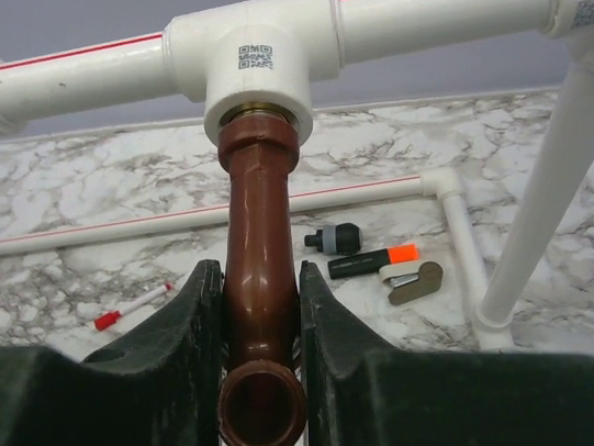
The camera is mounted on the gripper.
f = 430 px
delta depth the spot at [64, 257] vs the spot at [230, 163], in millimeters?
Looks like 481 mm.
Looking at this photo, would you say the tee socket at [256, 66] is nearer to the camera than the spot at [310, 345]? Reply YES or NO.
NO.
Which object has the greater depth, the spot at [541, 81] or the dark brown faucet at [256, 192]?
The spot at [541, 81] is more distant.
